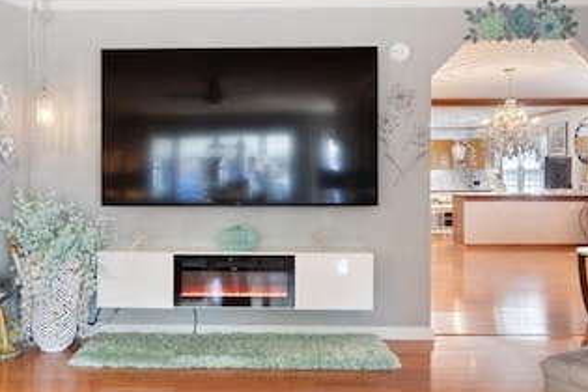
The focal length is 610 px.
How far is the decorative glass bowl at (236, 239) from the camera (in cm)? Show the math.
Opposite edges: (216, 237), (261, 237)
Physical size ≈ 32.1 cm
Size in the image = 261 - 216 = 45 px
Depth = focal length × physical size / size in the image = 610 × 32.1 / 45 = 435.1 cm
